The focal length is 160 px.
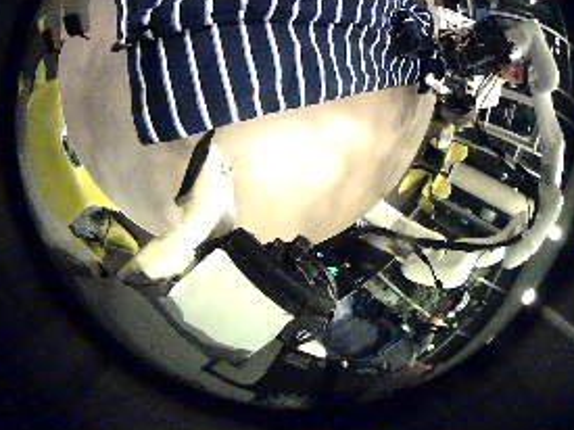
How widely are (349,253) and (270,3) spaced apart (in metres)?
0.69

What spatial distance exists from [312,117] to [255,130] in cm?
7.8

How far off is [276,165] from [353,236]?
0.55 metres

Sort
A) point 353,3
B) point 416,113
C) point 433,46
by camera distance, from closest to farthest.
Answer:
point 353,3, point 433,46, point 416,113

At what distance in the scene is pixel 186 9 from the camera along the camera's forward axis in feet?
0.12

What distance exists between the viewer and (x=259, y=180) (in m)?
0.22

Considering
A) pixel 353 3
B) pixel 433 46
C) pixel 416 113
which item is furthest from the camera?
pixel 416 113

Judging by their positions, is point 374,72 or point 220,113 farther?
point 374,72

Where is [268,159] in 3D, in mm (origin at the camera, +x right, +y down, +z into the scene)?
(-25, -69, 198)

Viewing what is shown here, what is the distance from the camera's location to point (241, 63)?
0.315 feet

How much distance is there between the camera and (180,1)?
0.03 metres

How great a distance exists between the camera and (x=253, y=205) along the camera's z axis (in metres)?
0.25

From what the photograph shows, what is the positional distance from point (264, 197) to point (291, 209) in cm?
6.4

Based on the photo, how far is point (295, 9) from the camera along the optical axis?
0.06m

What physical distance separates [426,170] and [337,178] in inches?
122.78

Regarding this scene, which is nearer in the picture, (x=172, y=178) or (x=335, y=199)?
(x=172, y=178)

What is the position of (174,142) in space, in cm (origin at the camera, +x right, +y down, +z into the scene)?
(-12.4, -6.0, 14.1)

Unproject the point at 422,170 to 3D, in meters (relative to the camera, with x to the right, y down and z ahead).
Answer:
(2.309, -0.467, 2.147)

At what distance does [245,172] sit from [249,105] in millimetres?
88

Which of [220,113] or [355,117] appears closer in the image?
[220,113]

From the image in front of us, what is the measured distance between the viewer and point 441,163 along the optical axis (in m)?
2.11

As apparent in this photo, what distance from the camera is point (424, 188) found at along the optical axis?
2.12 meters

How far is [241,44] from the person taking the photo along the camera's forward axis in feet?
0.27
